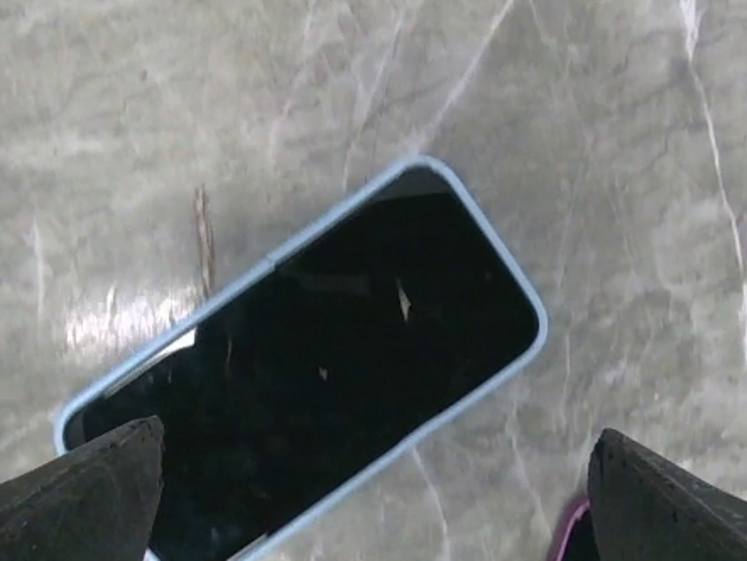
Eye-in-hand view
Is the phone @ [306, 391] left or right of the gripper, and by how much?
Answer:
left by 2.5 cm
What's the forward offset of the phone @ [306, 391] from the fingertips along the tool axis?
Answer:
5.7 cm
